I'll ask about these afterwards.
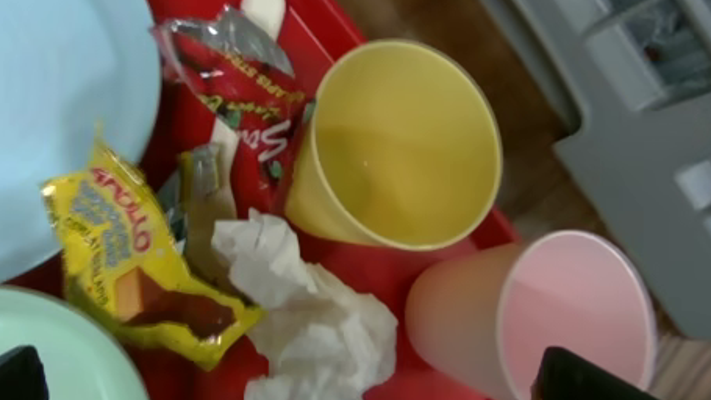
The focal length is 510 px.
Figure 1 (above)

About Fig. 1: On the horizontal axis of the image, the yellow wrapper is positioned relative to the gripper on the left.
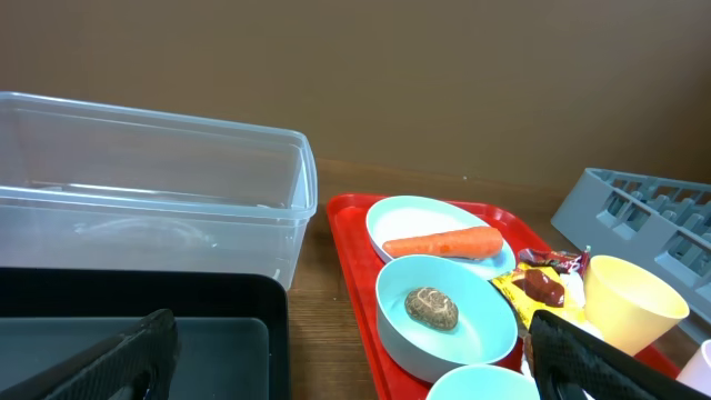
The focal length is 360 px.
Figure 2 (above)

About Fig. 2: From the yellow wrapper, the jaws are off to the left as seen in the photo.
